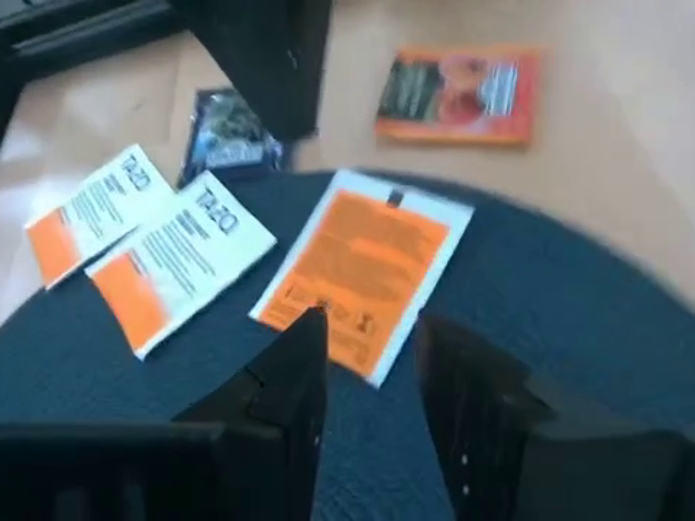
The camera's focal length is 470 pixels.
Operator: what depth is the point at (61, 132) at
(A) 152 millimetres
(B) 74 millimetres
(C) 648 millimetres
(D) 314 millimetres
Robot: (D) 314 millimetres
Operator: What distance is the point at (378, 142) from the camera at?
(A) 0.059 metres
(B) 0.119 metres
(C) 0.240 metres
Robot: (C) 0.240 metres
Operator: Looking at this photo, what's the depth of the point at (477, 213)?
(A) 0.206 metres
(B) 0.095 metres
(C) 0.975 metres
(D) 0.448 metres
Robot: (A) 0.206 metres
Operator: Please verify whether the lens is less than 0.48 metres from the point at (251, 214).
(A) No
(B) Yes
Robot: (B) Yes
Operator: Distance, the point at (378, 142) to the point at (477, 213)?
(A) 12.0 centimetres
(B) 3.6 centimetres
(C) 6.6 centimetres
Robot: (C) 6.6 centimetres
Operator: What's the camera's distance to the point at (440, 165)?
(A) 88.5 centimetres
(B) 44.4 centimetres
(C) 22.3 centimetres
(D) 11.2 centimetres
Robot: (C) 22.3 centimetres
